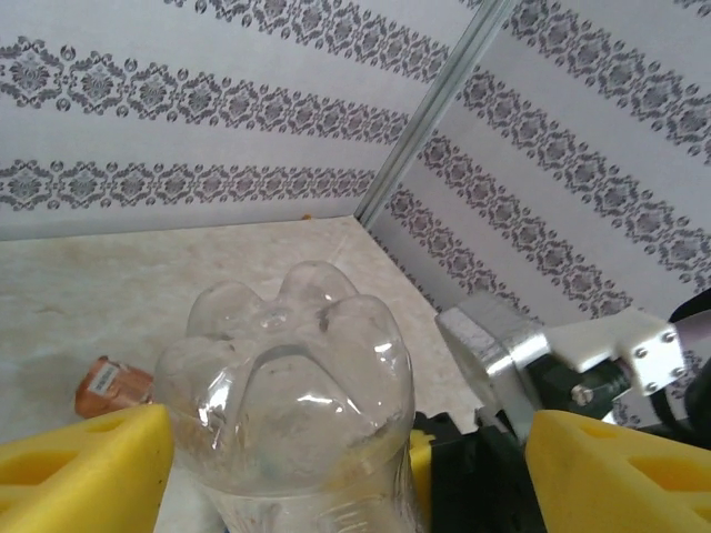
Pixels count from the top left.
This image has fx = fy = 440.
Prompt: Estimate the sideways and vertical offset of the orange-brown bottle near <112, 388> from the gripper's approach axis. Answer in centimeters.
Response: It's 21.2 centimeters to the left and 19.1 centimeters down.

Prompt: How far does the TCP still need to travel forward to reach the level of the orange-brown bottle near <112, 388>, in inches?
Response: Looks like 9.0 inches.

